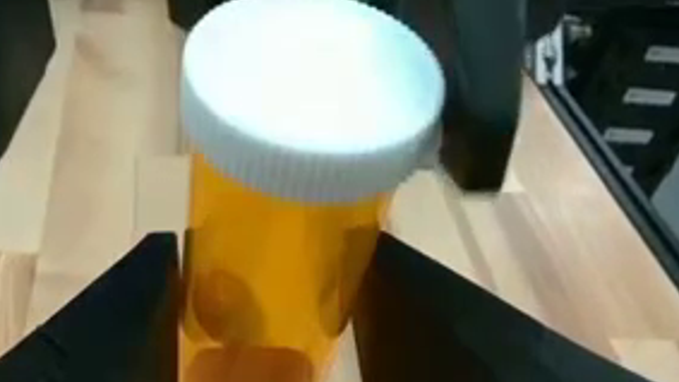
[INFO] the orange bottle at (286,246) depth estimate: 84 mm.
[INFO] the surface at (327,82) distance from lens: 77 mm.
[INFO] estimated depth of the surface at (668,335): 410 mm.
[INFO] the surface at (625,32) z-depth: 694 mm.
